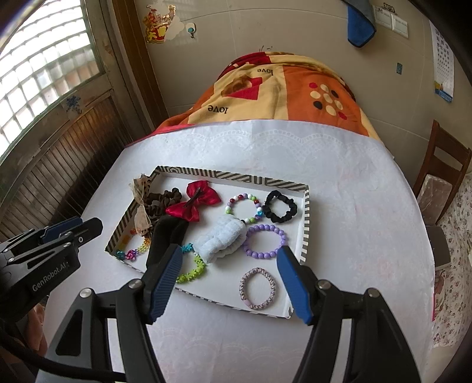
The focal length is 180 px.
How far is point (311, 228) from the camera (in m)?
0.289
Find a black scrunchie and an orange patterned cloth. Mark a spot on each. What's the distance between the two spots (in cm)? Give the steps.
Black scrunchie: pixel (274, 193), depth: about 32.7 cm
Orange patterned cloth: pixel (268, 85), depth: about 42.8 cm
Difference in the image plane: about 31.4 cm
Depth difference = 42.8 - 32.7 = 10.1 cm
Distance = sqrt(difference in the image plane^2 + depth difference^2) = sqrt(31.4^2 + 10.1^2) = 33.0 cm
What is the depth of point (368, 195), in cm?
29.9
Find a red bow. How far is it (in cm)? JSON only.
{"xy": [200, 193], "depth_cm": 34.7}
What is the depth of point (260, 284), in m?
0.244
